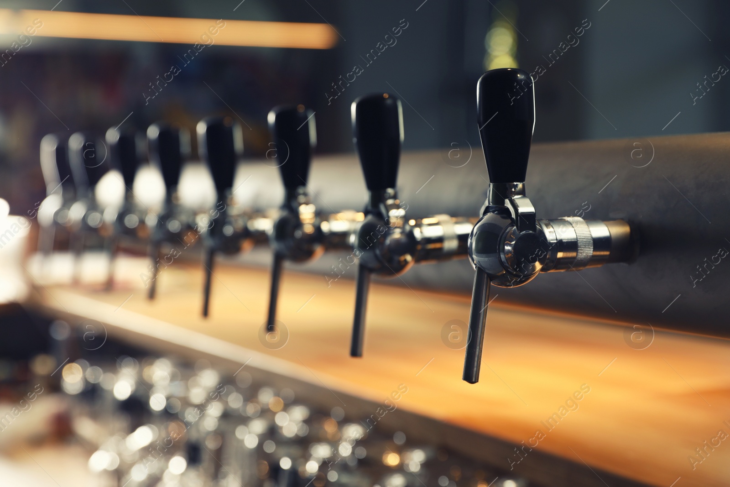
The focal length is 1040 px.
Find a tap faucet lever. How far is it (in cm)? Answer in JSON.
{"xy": [515, 215], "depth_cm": 75.6}
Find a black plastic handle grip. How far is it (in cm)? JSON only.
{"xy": [506, 122], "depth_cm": 76.0}
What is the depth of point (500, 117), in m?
0.760
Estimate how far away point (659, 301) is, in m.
0.842
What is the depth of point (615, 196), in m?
0.872
